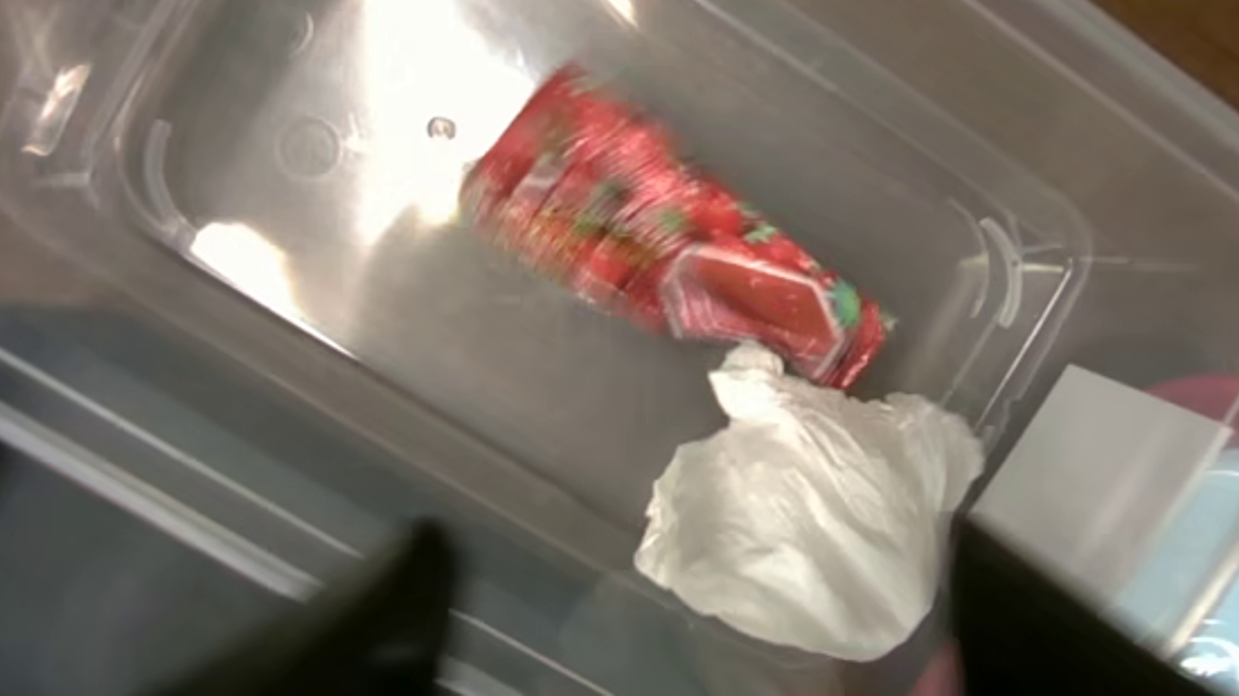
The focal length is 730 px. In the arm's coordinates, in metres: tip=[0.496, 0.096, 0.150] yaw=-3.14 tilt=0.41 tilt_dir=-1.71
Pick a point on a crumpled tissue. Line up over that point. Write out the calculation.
Crumpled tissue: at (803, 505)
Going straight down, the gripper lands at: (670, 369)
Gap right in the image: about 0.036 m
Gap up in the image: about -0.029 m
Image right, in the arm's axes = (cos(yaw), sin(yaw)) = (cos(-3.14), sin(-3.14)) = (-1.000, -0.002)
Image up, in the arm's axes = (-sin(yaw), cos(yaw)) = (0.002, -1.000)
Move = gap right * image right + gap up * image up = 0.036 * (-1.000, -0.002) + (-0.029) * (0.002, -1.000) = (-0.036, 0.029) m
New position = tip + move = (0.496, 0.096) + (-0.036, 0.029) = (0.460, 0.125) m
Distance to move = sqrt((-0.036)^2 + 0.029^2) = 0.046 m
Already lined up (within 0.02 m)? 0.046 >= 0.02, so no
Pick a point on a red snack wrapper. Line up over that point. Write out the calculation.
Red snack wrapper: at (654, 224)
Going straight down, the gripper lands at: (670, 369)
Gap right in the image: about -0.006 m
Gap up in the image: about 0.049 m
Image right, in the arm's axes = (cos(yaw), sin(yaw)) = (cos(-3.14), sin(-3.14)) = (-1.000, -0.002)
Image up, in the arm's axes = (-sin(yaw), cos(yaw)) = (0.002, -1.000)
Move = gap right * image right + gap up * image up = -0.006 * (-1.000, -0.002) + 0.049 * (0.002, -1.000) = (0.006, -0.049) m
New position = tip + move = (0.496, 0.096) + (0.006, -0.049) = (0.502, 0.047) m
Distance to move = sqrt(0.006^2 + (-0.049)^2) = 0.049 m
Already lined up (within 0.02 m)? 0.049 >= 0.02, so no
